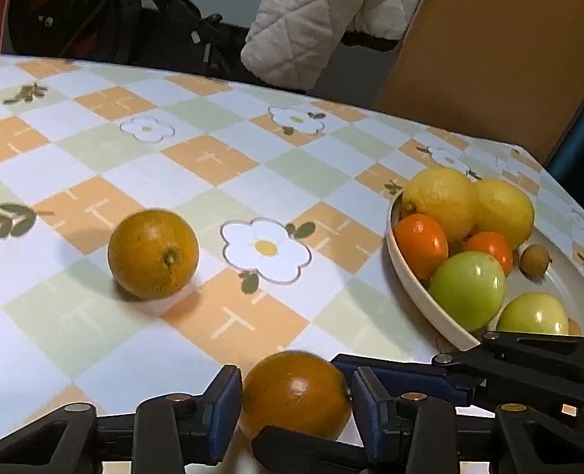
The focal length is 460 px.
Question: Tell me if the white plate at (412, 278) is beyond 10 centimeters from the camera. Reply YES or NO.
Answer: YES

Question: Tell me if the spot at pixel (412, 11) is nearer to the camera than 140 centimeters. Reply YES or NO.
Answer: YES

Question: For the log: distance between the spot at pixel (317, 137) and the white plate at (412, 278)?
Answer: My estimate is 20.9 centimeters.

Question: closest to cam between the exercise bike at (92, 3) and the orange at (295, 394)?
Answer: That would be the orange.

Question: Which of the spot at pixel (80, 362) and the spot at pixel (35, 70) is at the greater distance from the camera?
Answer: The spot at pixel (35, 70).

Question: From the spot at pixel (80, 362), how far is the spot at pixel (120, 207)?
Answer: My estimate is 11.1 centimeters.

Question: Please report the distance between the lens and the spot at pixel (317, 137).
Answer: Estimated at 41.9 centimeters.

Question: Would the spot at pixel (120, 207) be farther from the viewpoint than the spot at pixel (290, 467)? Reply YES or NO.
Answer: YES

